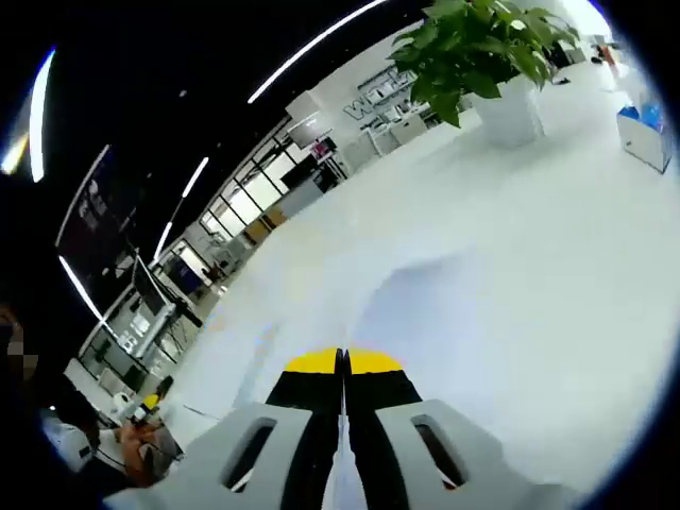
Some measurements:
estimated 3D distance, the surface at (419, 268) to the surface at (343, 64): 541 cm.
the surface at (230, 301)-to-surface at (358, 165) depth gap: 130 cm.
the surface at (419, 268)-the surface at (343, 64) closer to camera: The surface at (419, 268).
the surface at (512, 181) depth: 25 cm.
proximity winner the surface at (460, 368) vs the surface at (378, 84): The surface at (460, 368).
